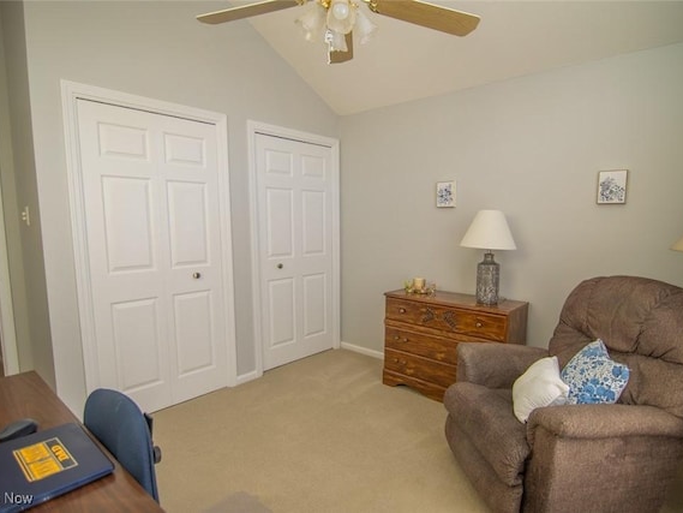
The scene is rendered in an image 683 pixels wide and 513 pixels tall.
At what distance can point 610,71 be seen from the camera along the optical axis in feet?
7.53

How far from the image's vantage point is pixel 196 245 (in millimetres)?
2773

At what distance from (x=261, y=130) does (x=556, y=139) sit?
2.18m

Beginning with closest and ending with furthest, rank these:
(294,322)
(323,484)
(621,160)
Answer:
1. (323,484)
2. (621,160)
3. (294,322)

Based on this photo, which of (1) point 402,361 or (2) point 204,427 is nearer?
(2) point 204,427

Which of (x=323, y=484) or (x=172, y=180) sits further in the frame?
(x=172, y=180)

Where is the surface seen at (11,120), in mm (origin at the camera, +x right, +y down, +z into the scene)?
(-2116, -870, 2484)

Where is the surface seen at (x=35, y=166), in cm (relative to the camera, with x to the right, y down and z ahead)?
(-167, -49, 211)

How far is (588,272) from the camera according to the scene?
2.46 m

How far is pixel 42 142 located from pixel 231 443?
6.55 feet

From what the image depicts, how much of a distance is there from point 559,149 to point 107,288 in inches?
121

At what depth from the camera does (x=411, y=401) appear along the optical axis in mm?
2761

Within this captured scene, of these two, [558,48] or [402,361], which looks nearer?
[558,48]

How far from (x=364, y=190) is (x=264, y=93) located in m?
1.21

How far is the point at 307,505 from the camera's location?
1.78 meters

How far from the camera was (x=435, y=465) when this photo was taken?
203 centimetres

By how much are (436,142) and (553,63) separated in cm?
95

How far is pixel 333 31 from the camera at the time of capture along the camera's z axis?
1349 mm

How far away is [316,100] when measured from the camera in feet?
11.4

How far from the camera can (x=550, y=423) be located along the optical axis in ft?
4.54

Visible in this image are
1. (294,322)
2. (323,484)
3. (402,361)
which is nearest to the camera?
(323,484)

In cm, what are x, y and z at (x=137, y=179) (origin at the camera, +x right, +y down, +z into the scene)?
(-131, -49, 246)

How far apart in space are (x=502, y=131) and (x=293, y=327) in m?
2.39
